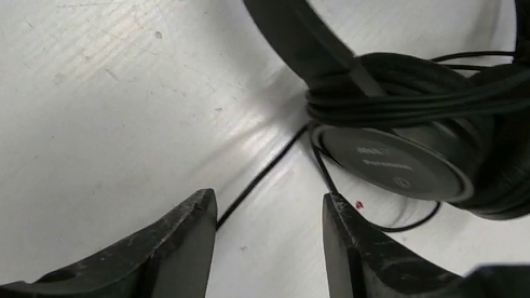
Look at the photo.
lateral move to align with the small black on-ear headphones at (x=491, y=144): Right 3.4 in.
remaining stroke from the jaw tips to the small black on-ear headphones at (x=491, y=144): 1.0 in.
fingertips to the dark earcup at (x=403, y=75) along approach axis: 1.4 in.
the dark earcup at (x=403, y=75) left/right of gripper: Right.
